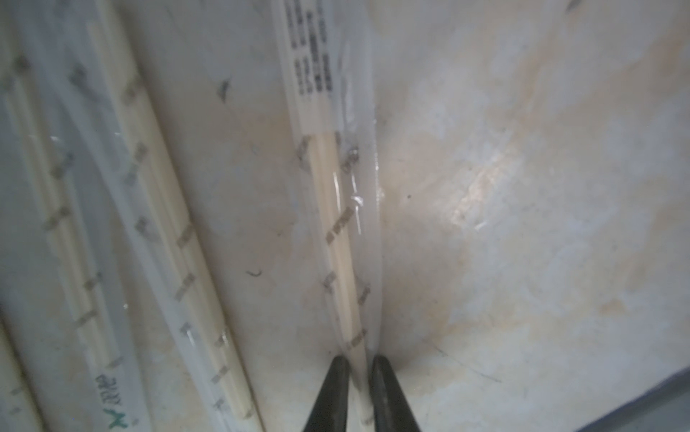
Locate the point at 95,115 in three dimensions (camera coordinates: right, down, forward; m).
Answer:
(-0.069, -0.029, 0.065)

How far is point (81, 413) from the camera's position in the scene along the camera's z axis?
112 mm

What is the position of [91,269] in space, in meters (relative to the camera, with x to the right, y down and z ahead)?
(-0.091, 0.013, 0.084)

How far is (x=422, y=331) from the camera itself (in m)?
0.084

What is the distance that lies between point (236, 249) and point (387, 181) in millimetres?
52

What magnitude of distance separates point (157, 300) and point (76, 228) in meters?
0.032

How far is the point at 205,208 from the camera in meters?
0.073

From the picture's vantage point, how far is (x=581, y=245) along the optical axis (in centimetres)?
7.0

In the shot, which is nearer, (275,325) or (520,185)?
(520,185)

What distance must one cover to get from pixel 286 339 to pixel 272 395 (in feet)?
0.102

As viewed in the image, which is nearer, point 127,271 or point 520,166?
point 520,166

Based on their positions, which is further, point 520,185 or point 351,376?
point 351,376

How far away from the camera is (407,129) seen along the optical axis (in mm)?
62

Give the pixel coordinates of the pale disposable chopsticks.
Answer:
[337, 232]

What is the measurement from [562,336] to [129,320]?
156 millimetres

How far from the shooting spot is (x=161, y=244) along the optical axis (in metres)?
0.078

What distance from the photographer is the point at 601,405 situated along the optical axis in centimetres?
9.1

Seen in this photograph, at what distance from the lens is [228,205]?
72 millimetres
